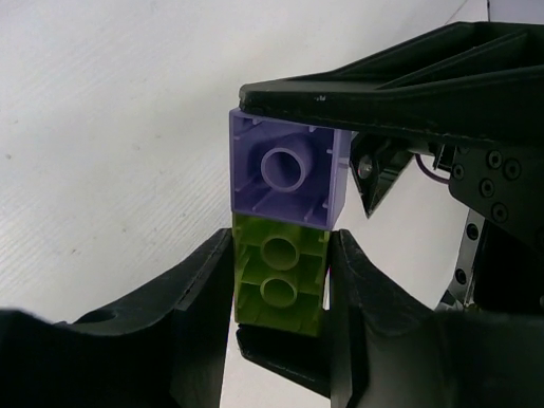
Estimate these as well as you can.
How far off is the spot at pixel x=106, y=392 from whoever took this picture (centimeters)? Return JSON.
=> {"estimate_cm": 5.6}
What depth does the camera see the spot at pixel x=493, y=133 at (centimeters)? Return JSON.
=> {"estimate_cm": 8.4}
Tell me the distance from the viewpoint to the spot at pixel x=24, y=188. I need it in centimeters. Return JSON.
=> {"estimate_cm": 24.7}
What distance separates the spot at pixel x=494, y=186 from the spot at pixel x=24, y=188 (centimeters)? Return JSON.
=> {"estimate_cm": 24.7}
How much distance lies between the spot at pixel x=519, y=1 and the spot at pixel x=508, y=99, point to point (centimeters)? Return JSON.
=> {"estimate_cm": 65.6}
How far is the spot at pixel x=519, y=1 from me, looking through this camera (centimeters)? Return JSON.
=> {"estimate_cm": 58.2}
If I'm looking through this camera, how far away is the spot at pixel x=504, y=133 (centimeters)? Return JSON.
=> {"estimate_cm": 8.3}
